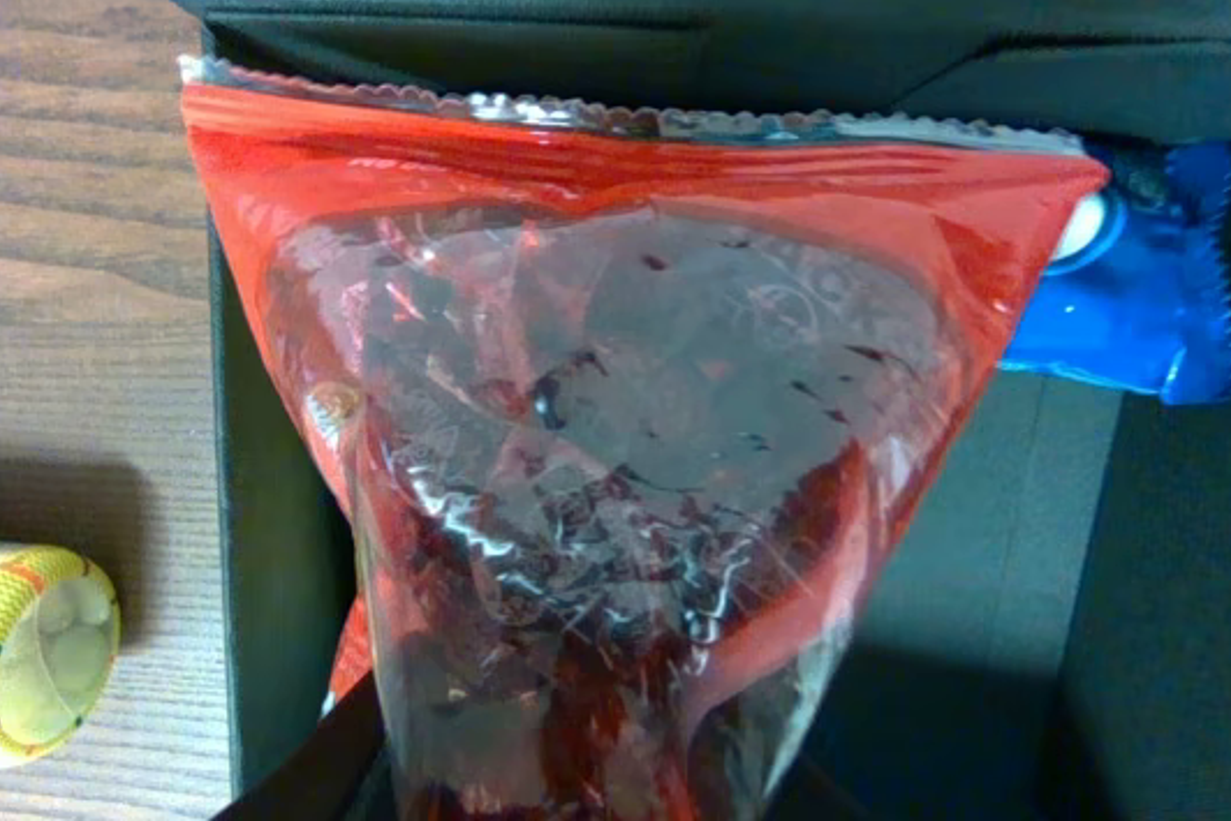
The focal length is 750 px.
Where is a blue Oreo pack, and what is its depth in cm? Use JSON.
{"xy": [1128, 327], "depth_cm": 14.6}
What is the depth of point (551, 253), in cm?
9.1
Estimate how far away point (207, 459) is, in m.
0.216
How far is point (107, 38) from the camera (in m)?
0.193
